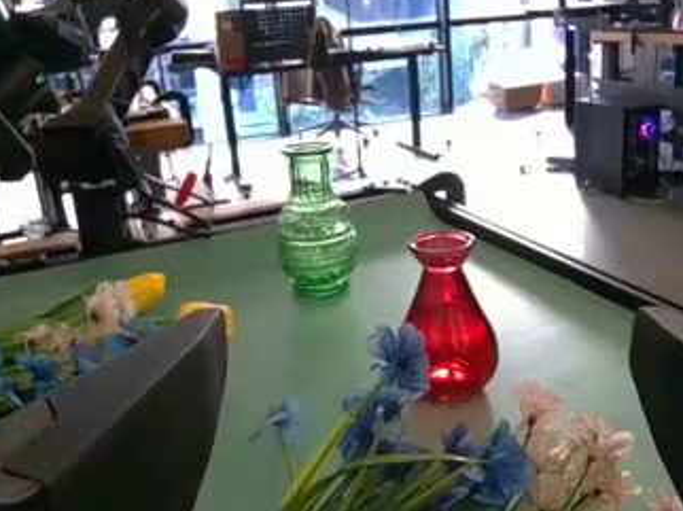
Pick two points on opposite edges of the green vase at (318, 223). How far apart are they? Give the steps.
Actual span ≈ 13.5 cm
Opposite edges: (318, 143), (318, 295)
Span in pixels = 295 - 143 = 152 px
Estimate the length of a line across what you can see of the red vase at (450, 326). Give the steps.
Actual span ≈ 10.8 cm
Opposite edges: (430, 234), (466, 398)
Span in pixels = √((466 - 430)² + (398 - 234)²) = 168 px
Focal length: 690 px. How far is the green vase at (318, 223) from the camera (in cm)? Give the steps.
Depth = focal length · actual span / span in pixels = 690 · 13.5 / 152 = 61.3 cm
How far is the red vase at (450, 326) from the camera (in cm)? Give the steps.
Depth = focal length · actual span / span in pixels = 690 · 10.8 / 168 = 44.4 cm
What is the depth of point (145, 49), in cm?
79.8
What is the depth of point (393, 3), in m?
4.437
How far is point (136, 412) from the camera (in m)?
0.075
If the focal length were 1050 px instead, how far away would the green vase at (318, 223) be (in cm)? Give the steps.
Depth = focal length · actual span / span in pixels = 1050 · 13.5 / 152 = 93.3 cm
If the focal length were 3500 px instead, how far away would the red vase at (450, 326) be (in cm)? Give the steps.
Depth = focal length · actual span / span in pixels = 3500 · 10.8 / 168 = 225.0 cm
